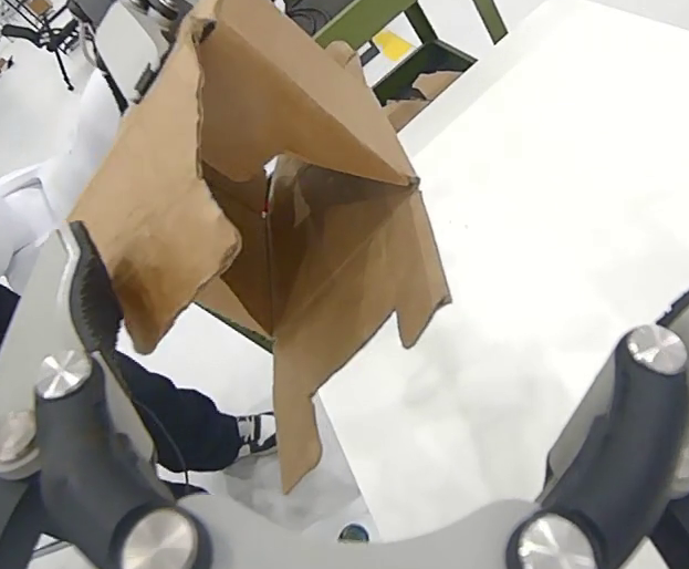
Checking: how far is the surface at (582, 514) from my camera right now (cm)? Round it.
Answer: Its depth is about 7 cm.
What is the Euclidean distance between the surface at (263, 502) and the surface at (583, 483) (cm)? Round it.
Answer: It's about 144 cm.
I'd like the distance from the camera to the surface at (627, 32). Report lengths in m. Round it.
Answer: Close to 0.60 m.
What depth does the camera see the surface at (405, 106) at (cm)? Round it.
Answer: That's 101 cm.
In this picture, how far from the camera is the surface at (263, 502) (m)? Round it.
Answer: The camera is 1.40 m from the surface at (263, 502).
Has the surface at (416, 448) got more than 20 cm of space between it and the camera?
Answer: Yes
